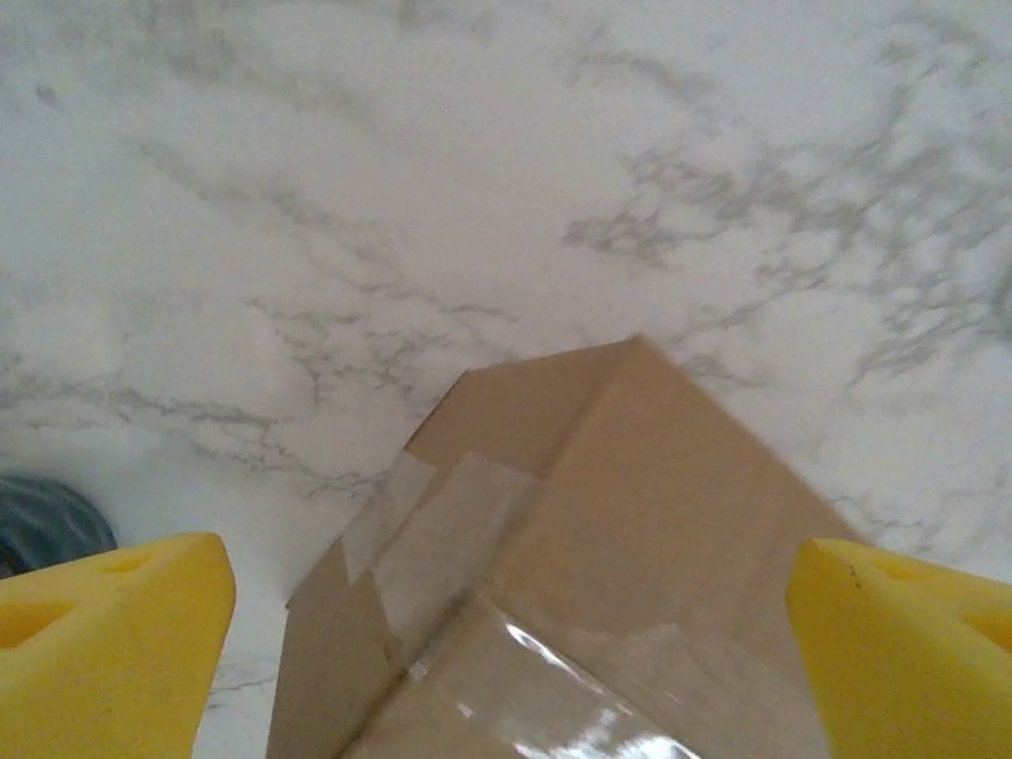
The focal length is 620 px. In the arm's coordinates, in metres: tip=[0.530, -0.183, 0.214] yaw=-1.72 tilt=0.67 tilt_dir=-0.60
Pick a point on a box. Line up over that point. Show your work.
Box: pixel (634, 536)
Spot straight below the gripper: (368, 472)
Gap right in the picture: about 0.042 m
Gap up in the picture: about -0.003 m
Picture right, in the arm's axes = (cos(yaw), sin(yaw)) = (cos(-1.72), sin(-1.72)) = (-0.149, -0.989)
Picture up, in the arm's axes = (-sin(yaw), cos(yaw)) = (0.989, -0.149)
Move = gap right * picture right + gap up * picture up = 0.042 * (-0.149, -0.989) + (-0.003) * (0.989, -0.149) = (-0.009, -0.041) m
Goal = tip + move = (0.530, -0.183) + (-0.009, -0.041) = (0.521, -0.224) m
Distance to move = sqrt((-0.009)^2 + (-0.041)^2) = 0.042 m
Lined up before the move (within 0.02 m)? 0.042 >= 0.02, so no
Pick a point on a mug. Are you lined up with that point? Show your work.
Mug: pixel (40, 522)
Spot straight below the gripper: (368, 472)
Gap right in the picture: about -0.109 m
Gap up in the picture: about -0.010 m
Picture right, in the arm's axes = (cos(yaw), sin(yaw)) = (cos(-1.72), sin(-1.72)) = (-0.149, -0.989)
Picture up, in the arm's axes = (-sin(yaw), cos(yaw)) = (0.989, -0.149)
Move = gap right * picture right + gap up * picture up = -0.109 * (-0.149, -0.989) + (-0.010) * (0.989, -0.149) = (0.006, 0.109) m
Goal = tip + move = (0.530, -0.183) + (0.006, 0.109) = (0.536, -0.074) m
Distance to move = sqrt(0.006^2 + 0.109^2) = 0.109 m
Lined up (within 0.02 m)? 0.109 >= 0.02, so no
